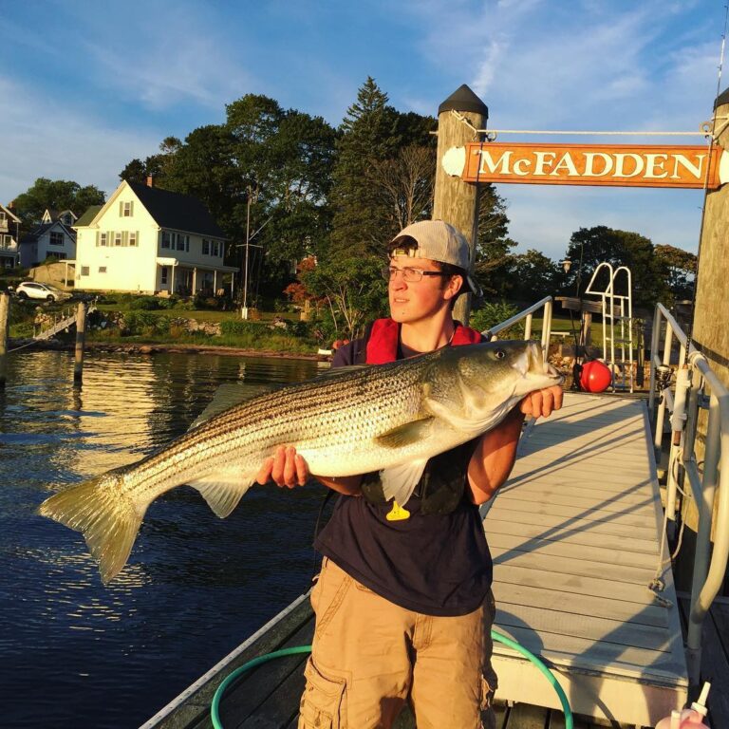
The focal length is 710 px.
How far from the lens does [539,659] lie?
13.9ft

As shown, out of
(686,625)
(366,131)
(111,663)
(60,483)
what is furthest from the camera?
(366,131)

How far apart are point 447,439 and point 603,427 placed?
9445 mm

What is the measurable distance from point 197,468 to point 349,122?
201 feet

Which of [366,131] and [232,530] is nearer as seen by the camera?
[232,530]

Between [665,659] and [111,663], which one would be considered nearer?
[665,659]

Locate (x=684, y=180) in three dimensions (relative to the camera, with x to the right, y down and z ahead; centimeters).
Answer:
(330, -189, 736)

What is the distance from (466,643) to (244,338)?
154 feet

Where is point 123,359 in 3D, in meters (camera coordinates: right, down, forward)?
(-13.33, -0.29, 39.59)

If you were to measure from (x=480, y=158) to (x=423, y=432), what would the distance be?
544 cm

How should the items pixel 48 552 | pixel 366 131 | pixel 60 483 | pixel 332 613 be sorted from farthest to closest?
pixel 366 131
pixel 60 483
pixel 48 552
pixel 332 613

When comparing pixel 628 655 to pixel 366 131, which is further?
pixel 366 131

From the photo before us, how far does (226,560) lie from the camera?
10180 millimetres

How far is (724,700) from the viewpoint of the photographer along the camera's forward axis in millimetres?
4418

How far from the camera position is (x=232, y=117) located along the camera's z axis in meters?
78.7

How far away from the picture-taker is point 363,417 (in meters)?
3.05

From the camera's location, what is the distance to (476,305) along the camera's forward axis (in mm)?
8734

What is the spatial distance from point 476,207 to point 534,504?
3261 millimetres

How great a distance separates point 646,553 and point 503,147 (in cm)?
437

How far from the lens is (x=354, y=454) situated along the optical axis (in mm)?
2992

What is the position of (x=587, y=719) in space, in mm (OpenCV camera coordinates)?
(1324, 2109, 4254)

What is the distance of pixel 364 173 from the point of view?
5816 centimetres

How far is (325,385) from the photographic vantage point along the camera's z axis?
3.19m
